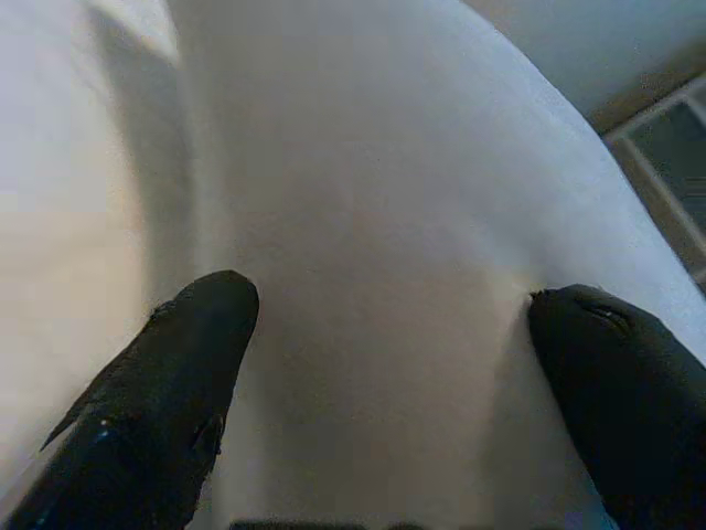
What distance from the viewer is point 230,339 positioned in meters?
0.082

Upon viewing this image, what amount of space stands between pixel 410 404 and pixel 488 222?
4.6cm

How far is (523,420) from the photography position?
0.088 m

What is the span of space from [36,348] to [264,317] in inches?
2.85

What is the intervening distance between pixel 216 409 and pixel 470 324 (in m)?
0.055

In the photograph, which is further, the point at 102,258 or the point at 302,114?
the point at 102,258

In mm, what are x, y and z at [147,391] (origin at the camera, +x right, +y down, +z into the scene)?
(-29, 18, 63)

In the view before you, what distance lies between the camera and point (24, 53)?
0.186m

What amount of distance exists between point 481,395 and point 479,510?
0.021m

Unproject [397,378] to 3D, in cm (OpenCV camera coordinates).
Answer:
(0.9, 2.5, 9.8)

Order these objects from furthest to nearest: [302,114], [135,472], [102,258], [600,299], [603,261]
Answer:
[102,258] → [302,114] → [603,261] → [600,299] → [135,472]

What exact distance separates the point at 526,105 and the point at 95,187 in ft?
0.520

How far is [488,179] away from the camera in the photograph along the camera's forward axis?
113 millimetres

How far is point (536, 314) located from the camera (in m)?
0.095

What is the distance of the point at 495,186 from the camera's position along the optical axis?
0.367 ft

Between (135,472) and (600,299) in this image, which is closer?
(135,472)

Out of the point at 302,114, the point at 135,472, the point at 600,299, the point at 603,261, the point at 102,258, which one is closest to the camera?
the point at 135,472

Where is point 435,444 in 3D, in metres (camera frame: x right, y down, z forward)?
(0.016, 0.036, 0.091)

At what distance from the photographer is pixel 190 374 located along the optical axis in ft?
0.220

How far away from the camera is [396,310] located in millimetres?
104

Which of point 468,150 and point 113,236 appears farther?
point 113,236

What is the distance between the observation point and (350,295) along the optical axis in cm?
10.8

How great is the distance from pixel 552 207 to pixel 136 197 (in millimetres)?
148
